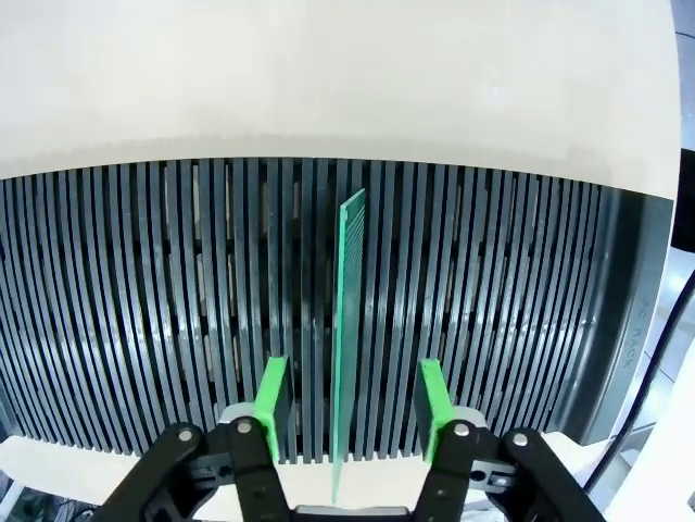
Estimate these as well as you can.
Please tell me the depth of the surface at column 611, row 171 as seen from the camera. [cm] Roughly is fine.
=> 22 cm
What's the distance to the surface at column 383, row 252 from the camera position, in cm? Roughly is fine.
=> 19 cm
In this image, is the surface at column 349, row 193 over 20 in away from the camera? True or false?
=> False
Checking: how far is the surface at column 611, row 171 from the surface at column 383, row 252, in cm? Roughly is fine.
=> 18 cm
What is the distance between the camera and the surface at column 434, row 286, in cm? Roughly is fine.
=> 20 cm
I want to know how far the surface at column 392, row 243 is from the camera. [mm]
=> 193 mm
